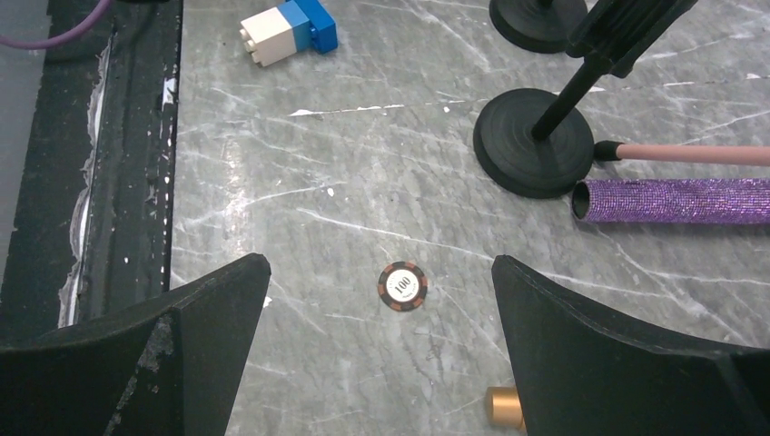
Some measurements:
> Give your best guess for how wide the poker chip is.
4.0 centimetres
